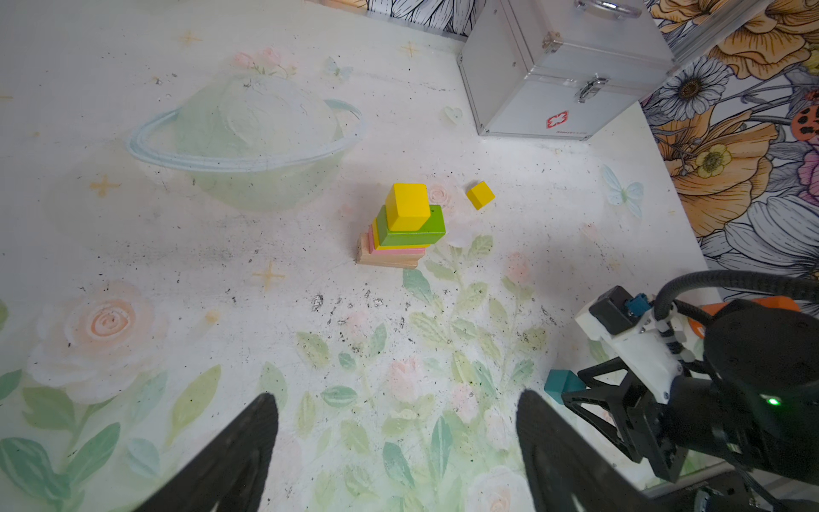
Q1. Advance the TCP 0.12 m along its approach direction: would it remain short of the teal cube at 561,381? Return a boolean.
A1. True

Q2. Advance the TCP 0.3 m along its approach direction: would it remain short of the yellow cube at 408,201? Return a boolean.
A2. False

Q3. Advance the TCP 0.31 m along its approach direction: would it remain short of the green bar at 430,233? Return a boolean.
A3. False

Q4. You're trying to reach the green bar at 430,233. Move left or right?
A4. That's right.

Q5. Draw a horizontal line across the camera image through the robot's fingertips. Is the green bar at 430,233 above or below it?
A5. In the camera image, the green bar at 430,233 is above the robot's fingertips.

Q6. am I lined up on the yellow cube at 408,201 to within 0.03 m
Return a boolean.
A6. True

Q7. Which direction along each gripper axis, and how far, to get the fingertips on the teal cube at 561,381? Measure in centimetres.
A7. You'd move 20.8 cm to the right, 21.6 cm down and 18.9 cm forward.

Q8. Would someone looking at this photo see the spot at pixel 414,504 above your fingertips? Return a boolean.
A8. False.

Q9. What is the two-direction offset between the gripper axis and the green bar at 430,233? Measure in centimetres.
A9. The in-plane displacement from the gripper axis to the green bar at 430,233 amounts to 3.3 cm to the right and 2.5 cm down.

